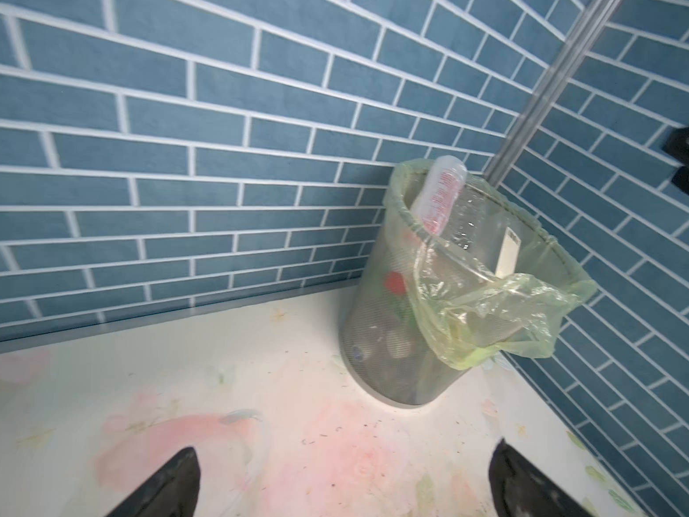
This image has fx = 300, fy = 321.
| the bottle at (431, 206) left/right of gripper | right |
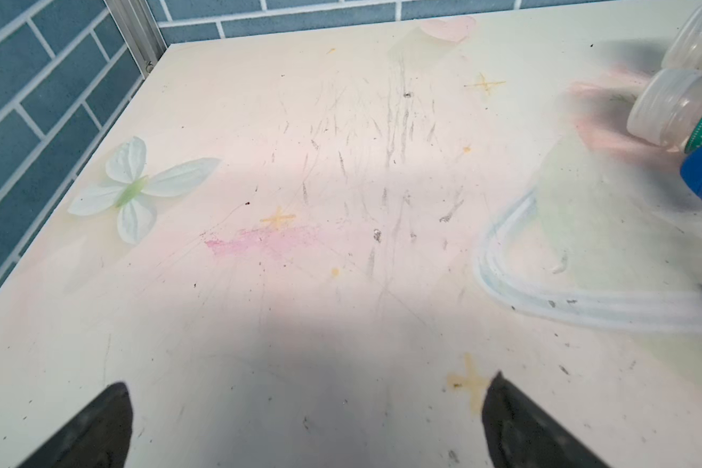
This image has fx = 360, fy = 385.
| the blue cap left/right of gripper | right |
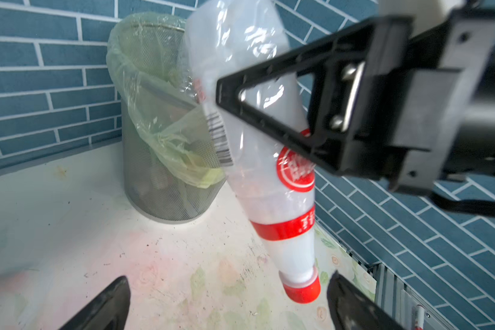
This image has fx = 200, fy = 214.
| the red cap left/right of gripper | right |
